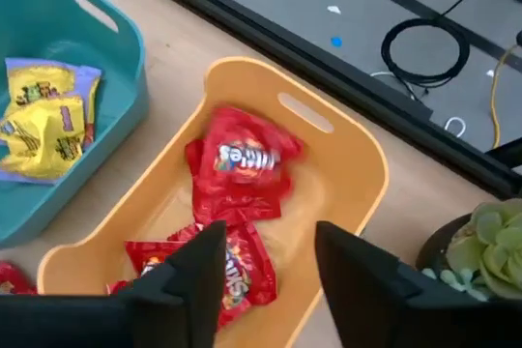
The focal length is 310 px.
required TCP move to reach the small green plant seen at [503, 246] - Right by 6.1 in, down by 2.2 in, forward by 2.8 in
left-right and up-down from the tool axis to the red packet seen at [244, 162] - Left by 0.3 in, down by 0.8 in
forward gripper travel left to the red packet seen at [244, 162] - 5.4 in
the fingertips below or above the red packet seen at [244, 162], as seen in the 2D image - Below
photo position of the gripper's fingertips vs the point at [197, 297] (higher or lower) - Higher
